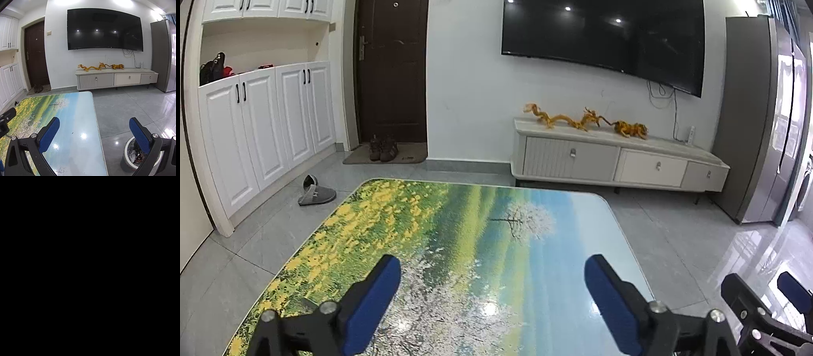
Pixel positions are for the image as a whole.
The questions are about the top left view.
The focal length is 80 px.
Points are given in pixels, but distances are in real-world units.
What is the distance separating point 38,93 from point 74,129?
6.316 feet

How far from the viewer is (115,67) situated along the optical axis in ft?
4.78

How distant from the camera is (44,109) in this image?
403 millimetres

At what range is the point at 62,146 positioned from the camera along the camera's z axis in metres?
0.21

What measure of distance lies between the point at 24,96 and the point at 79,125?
6.927ft

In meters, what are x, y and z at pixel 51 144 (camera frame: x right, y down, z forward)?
(-0.129, 0.186, 0.214)

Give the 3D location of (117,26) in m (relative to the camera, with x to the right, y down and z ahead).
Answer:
(0.525, -1.202, 1.206)

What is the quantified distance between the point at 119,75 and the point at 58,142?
1386mm

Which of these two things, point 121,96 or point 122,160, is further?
point 121,96

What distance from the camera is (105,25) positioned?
3.941 feet

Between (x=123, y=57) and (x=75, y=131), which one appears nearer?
(x=75, y=131)

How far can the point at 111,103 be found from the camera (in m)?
1.18

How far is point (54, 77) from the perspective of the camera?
160.4 centimetres

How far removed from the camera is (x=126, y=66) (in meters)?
1.61

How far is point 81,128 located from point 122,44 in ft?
5.36

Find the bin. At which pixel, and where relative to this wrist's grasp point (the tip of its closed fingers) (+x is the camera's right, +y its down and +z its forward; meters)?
(125,159), offset (0.171, 0.312, 0.144)

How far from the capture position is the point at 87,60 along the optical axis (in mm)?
1516

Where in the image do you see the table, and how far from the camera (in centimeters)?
(74, 119), 33.0 centimeters

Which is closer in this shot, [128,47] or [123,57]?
[128,47]
